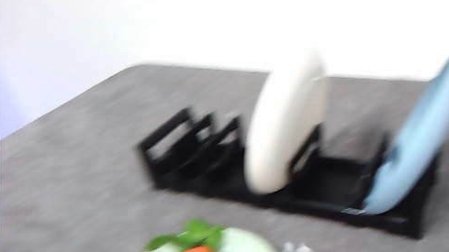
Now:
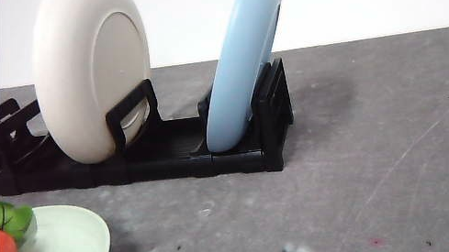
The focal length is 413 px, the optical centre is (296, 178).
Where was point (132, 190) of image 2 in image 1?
[293, 222]
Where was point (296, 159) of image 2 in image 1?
[434, 232]
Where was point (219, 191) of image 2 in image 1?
[364, 246]
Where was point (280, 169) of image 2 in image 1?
[418, 237]
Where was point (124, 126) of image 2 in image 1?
[297, 164]
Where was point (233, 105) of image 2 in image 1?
[394, 192]
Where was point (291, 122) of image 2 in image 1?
[434, 183]
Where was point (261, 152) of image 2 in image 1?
[405, 219]
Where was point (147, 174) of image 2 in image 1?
[305, 210]
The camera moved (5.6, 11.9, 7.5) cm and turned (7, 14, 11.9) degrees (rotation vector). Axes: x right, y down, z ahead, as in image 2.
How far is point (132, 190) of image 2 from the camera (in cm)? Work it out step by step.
In image 1: (293, 222)
Lens distortion: small
Corrected for the turn = (293, 222) rotated by (-7, -14, -11.9) degrees = (205, 286)
Shift in y = 286 - 190 = 96 px
Pixels from centre = 286 - 178 = 108 px
Depth = (focal length × move down - pixels from centre × move ahead) / shift = (413 × 11.9 - 108 × 7.5) / 96 = (4914.7 - 810) / 96 = 4104.7 / 96 = 42.8 cm
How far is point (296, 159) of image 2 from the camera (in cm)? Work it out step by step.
In image 1: (434, 232)
Lens distortion: small
Corrected for the turn = (434, 232) rotated by (-7, -14, -11.9) degrees = (343, 261)
Shift in y = 261 - 159 = 102 px
Pixels from centre = 261 - 178 = 83 px
Depth = (focal length × move down - pixels from centre × move ahead) / shift = (413 × 11.9 - 83 × 7.5) / 102 = (4914.7 - 622.5) / 102 = 4292.2 / 102 = 42.1 cm
